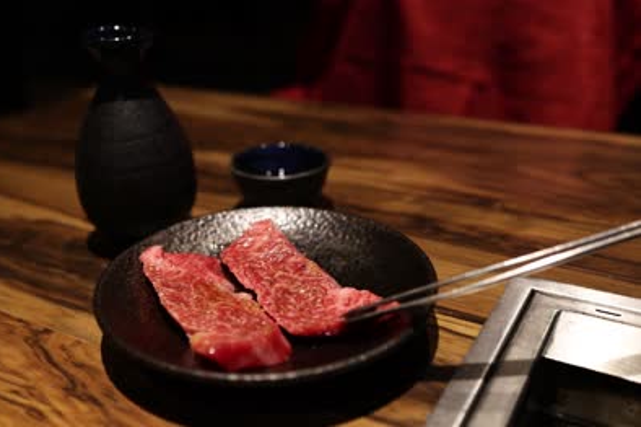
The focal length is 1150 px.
1. hey which is further back, the raw beef slice at 290,282 or the small blue ceramic cup
the small blue ceramic cup
2. hey which is further back, the surface at 199,312 or the black ceramic sake bottle
the black ceramic sake bottle
3. what is distance of the surface at 612,268 to the camera
661mm
4. Depth estimate for the surface at 578,305, please.
614mm
5. What's the camera depth reading for the surface at 404,261?
625mm
6. Please determine how far apart the black ceramic sake bottle at 130,145 and the raw beef slice at 290,282 are.
146mm
7. From the small blue ceramic cup at 280,175, how far is the surface at 199,312?
207mm
